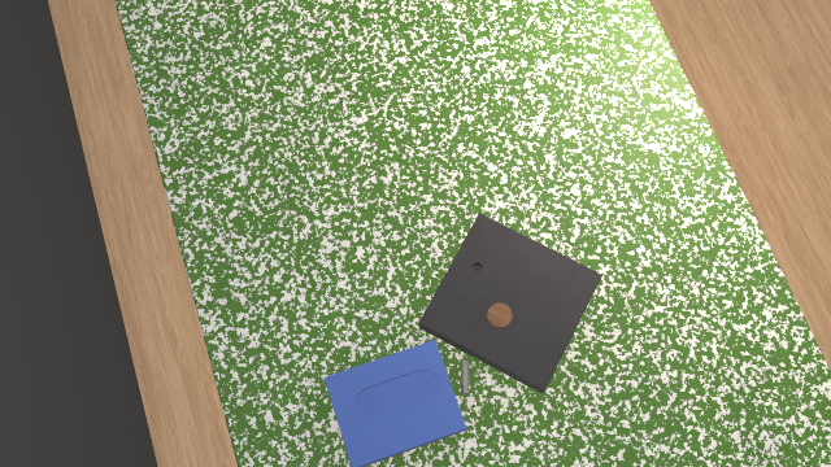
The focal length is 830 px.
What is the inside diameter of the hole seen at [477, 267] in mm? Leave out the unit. 11
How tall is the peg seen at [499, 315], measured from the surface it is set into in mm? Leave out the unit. 7
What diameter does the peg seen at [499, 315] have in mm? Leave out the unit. 27
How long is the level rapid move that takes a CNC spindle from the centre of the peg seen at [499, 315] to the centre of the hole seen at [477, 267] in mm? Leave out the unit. 60
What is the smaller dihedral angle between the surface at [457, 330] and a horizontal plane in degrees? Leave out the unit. 0
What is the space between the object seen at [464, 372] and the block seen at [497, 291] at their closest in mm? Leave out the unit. 7
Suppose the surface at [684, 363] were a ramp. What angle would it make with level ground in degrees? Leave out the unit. 0
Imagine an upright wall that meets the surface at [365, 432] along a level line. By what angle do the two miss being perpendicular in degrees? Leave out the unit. 0
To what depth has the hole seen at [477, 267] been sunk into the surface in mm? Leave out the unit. 12
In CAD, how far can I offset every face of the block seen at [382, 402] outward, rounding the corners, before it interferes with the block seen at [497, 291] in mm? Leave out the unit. 7
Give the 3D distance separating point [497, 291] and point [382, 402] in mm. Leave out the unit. 175
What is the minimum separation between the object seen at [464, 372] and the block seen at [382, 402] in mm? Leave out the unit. 9
